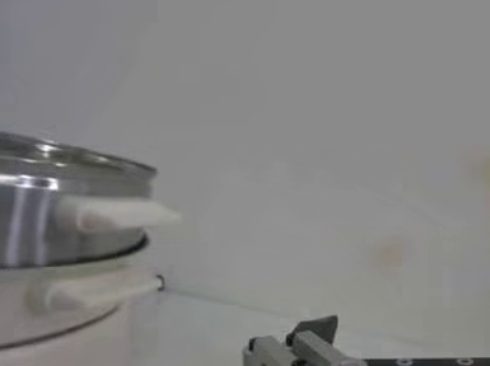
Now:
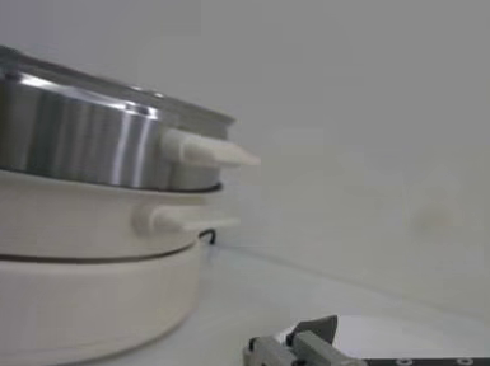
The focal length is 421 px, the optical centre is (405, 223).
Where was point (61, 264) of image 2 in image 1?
out of view
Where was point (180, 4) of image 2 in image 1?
[114, 43]
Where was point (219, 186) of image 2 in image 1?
[144, 242]
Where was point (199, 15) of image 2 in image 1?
[135, 54]
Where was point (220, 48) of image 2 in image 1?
[160, 87]
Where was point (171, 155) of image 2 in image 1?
[68, 227]
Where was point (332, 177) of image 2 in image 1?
[285, 212]
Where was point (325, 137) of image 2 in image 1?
[275, 172]
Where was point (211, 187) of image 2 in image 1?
[133, 246]
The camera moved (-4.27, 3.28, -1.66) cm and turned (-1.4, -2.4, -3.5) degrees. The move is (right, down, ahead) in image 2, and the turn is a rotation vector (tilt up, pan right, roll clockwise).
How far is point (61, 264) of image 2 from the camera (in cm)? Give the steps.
In image 1: out of view, so can't triangulate
Estimated depth: about 29.6 cm
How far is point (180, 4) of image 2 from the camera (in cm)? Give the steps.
In image 1: (114, 43)
Lens distortion: small
With the camera's turn undone = (114, 43) rotated by (1.4, 2.4, 3.5) degrees = (148, 19)
Disparity in x = 148 - 180 = -32 px
Pixels from centre = 148 - 405 = -257 px
Depth = (focal length * move right - pixels from centre * move ahead) / disparity = (421 * (-4.27) - (-257) * (-1.66)) / (-32) = (-1797.67 - 426.62) / (-32) = -2224.29 / (-32) = 69.5 cm
